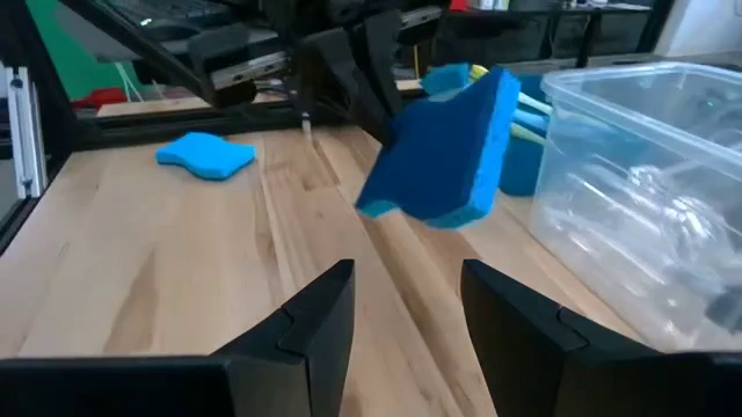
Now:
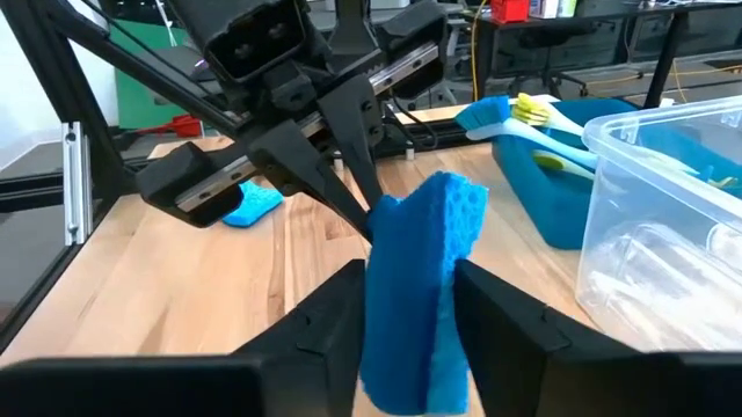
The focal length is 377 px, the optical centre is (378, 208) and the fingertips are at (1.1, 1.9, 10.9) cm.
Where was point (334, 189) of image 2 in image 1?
[365, 91]
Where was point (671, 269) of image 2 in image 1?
[610, 199]
